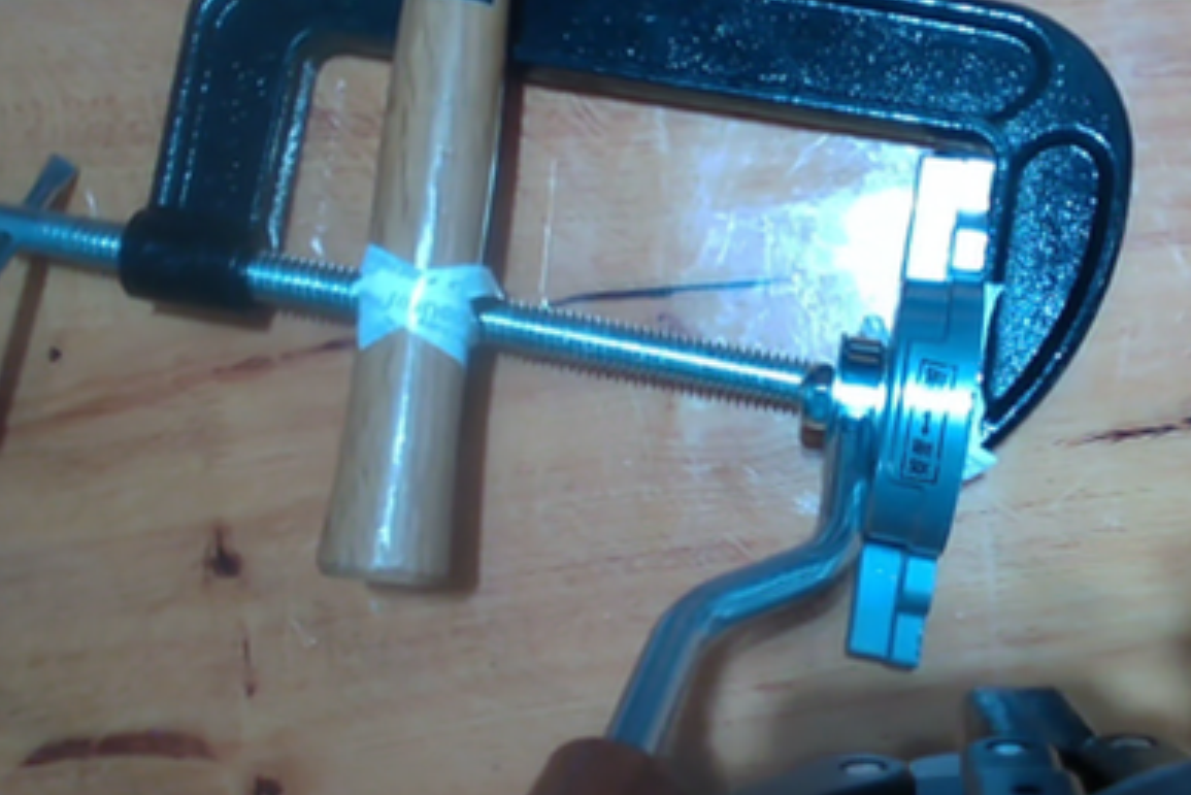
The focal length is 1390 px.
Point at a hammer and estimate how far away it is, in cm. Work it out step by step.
Pixel: (385, 536)
Edges: (375, 198), (485, 214)
Size in the image = √((485 - 375)² + (214 - 198)²) = 111 px
Real size ≈ 3.1 cm
Distance from the camera = focal length × real size / size in the image = 1390 × 3.1 / 111 = 38.8 cm
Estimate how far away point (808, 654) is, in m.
0.437
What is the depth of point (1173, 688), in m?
0.429
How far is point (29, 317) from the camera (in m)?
0.453
